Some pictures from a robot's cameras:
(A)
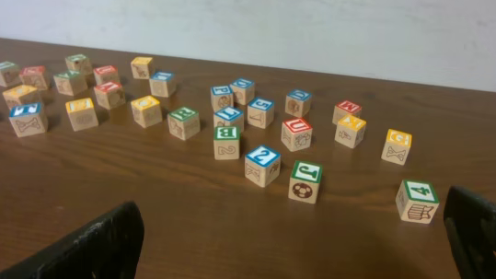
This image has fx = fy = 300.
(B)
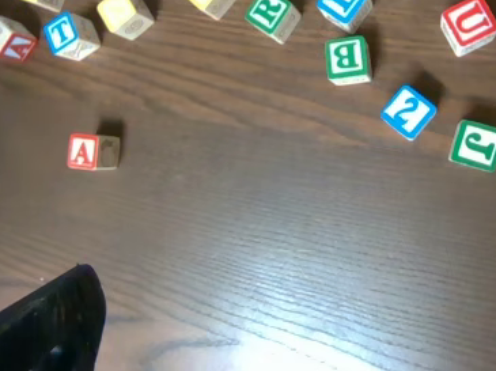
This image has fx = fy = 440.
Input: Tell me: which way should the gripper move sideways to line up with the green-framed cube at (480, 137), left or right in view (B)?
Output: right
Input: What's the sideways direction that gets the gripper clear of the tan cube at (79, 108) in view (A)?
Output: right
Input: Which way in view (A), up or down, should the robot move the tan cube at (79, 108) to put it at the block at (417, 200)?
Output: down
